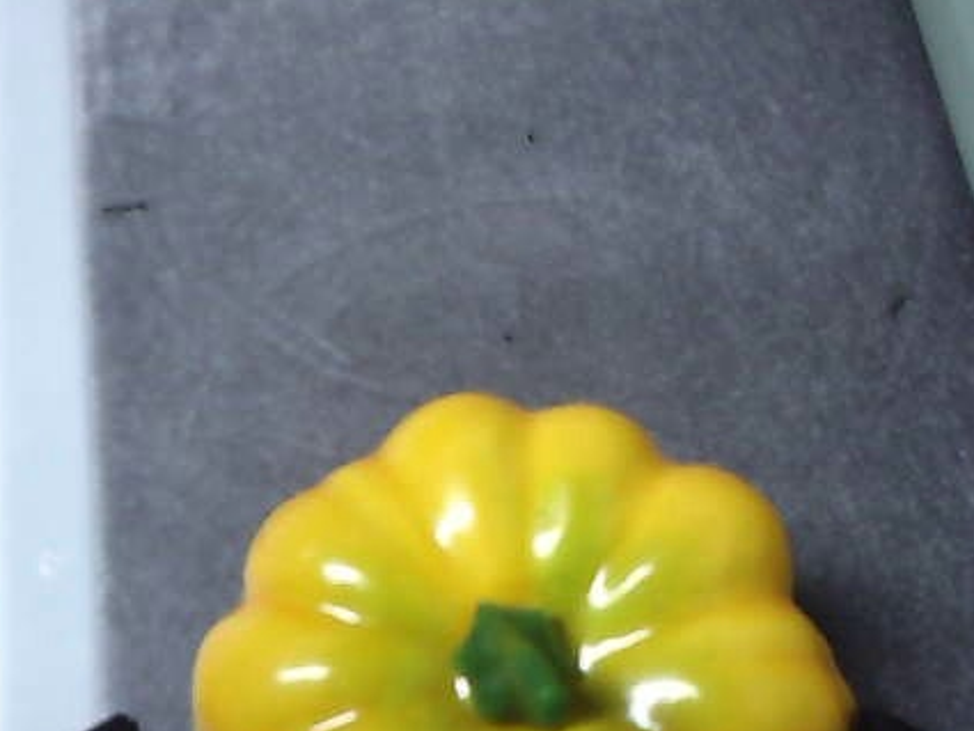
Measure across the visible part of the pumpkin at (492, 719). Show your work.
Physical span ≈ 7.4 cm
Edge pixels: (196, 711), (847, 729)
Apparent span = √((847 - 196)² + (729 - 711)²) = 651 px
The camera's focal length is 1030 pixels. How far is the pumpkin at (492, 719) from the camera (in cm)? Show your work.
Distance = focal length × physical span / apparent span = 1030 × 7.4 / 651 = 11.7 cm
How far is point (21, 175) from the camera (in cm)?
20.4
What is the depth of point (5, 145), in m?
0.206
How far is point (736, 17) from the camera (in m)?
0.204
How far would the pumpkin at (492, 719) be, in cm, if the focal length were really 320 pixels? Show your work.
Distance = focal length × physical span / apparent span = 320 × 7.4 / 651 = 3.6 cm
